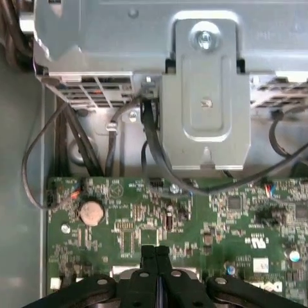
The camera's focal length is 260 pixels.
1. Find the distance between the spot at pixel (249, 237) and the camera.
22.3 centimetres
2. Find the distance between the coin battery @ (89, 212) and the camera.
21.2 centimetres
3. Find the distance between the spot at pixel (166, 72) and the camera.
14.6 centimetres
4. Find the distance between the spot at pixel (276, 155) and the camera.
24.0 centimetres
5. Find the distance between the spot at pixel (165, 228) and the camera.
21.9 centimetres
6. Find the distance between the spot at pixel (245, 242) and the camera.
22.2 centimetres
